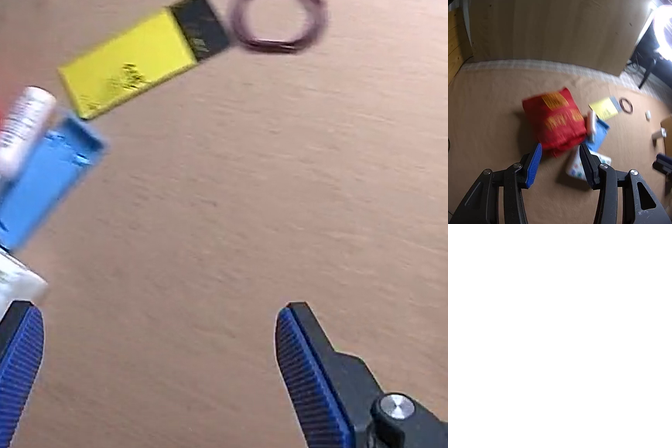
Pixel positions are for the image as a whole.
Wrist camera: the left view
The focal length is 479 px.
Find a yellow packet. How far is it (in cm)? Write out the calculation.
Pixel: (131, 65)
Edges: (66, 95), (218, 16)
Span in pixels = √((218 − 66)² + (95 − 16)²) = 171 px
Physical span ≈ 10.1 cm
Distance from the camera = focal length × physical span ÷ span in pixels = 479 × 10.1 ÷ 171 = 28.3 cm
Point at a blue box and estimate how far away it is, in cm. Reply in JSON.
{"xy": [45, 186], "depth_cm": 25.4}
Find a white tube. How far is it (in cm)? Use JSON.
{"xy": [18, 131], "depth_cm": 25.8}
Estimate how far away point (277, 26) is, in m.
0.241
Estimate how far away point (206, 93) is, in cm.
24.2
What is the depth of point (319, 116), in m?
0.213
